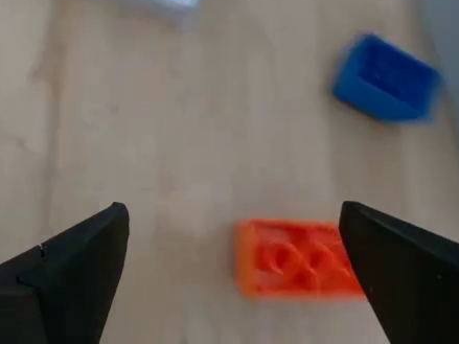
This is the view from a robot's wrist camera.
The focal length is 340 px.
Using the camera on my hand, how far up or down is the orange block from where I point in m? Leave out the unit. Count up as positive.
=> -0.035
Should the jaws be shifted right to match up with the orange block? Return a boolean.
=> true
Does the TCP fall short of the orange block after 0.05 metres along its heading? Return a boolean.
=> false
